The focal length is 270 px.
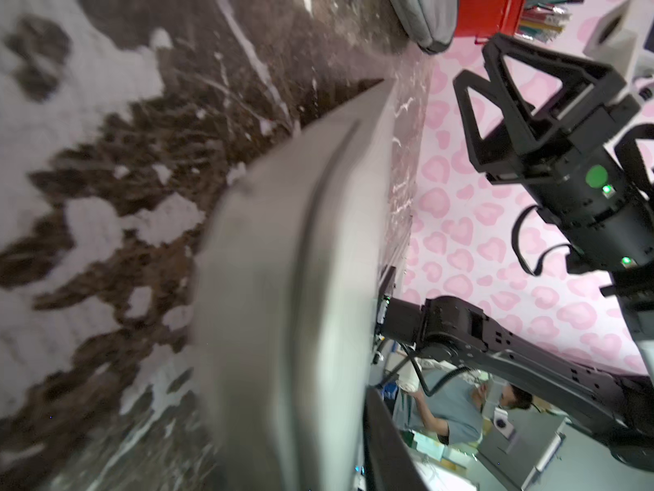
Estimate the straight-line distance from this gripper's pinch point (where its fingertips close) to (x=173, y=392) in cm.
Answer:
6.0

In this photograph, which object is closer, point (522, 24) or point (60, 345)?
point (60, 345)

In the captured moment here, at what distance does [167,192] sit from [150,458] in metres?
0.09

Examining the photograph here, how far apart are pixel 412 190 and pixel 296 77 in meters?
0.49

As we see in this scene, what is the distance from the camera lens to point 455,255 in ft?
2.25

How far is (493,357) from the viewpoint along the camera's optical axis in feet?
1.19

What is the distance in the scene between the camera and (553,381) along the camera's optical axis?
35.3cm

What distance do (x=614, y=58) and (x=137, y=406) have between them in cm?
34.7

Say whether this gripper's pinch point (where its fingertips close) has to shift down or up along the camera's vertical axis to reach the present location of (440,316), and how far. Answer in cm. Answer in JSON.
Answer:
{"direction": "down", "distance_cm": 4.6}

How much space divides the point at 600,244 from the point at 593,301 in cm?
54.8

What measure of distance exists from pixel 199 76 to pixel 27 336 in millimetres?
76

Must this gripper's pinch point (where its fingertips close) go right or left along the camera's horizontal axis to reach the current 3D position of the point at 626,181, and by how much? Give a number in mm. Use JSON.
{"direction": "right", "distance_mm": 230}

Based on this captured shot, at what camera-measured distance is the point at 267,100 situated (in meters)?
0.12

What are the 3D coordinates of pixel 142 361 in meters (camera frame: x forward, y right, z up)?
(0.089, -0.058, -0.034)

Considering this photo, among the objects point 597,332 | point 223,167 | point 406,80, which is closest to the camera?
point 223,167

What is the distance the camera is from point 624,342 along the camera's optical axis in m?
0.61

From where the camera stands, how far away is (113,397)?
0.274 feet

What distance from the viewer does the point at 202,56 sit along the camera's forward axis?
0.281 ft

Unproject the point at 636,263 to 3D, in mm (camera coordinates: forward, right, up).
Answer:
(216, 253, -14)

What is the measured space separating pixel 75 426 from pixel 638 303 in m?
0.36

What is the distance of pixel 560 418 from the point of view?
393 millimetres

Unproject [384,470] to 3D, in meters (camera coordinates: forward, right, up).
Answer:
(0.065, 0.014, -0.050)

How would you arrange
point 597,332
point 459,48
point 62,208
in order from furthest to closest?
point 597,332 → point 459,48 → point 62,208

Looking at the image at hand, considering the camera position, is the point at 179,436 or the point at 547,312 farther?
the point at 547,312

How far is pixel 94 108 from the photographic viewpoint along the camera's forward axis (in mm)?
65

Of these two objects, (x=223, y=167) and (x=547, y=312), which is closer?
(x=223, y=167)

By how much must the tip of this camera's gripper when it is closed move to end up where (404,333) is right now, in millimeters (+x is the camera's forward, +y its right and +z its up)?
(324, 116, -77)
